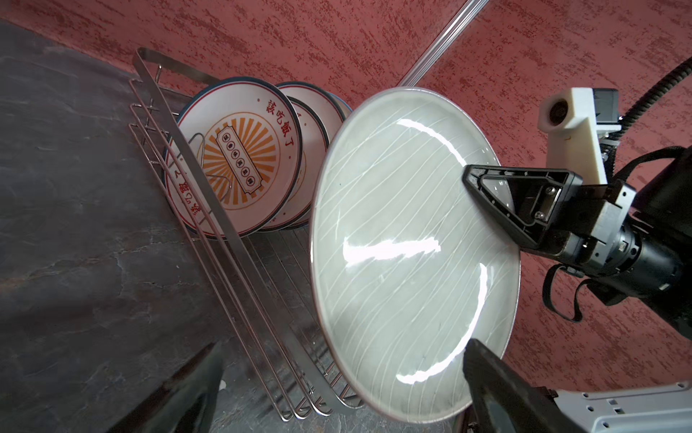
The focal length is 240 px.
How far must you still advance to be level with the rack located at (315, 377)?
A. 4.5 cm
B. 8.8 cm
-> A
left or right of the gripper, the plate located at (239, 121)?
A. left
B. right
-> A
Does the rack located at (315, 377) appear on the left or right relative to the tool tip?
A. right
B. left
-> B
Looking at the wrist feed, should the fingers be moved up or down to point at the rack located at (315, 377)?
A. up
B. down
-> B
What forward advance puts the fingertips level with the plate located at (239, 121)?
A. 16.4 cm
B. 38.8 cm
C. 25.2 cm
D. 10.6 cm
-> C
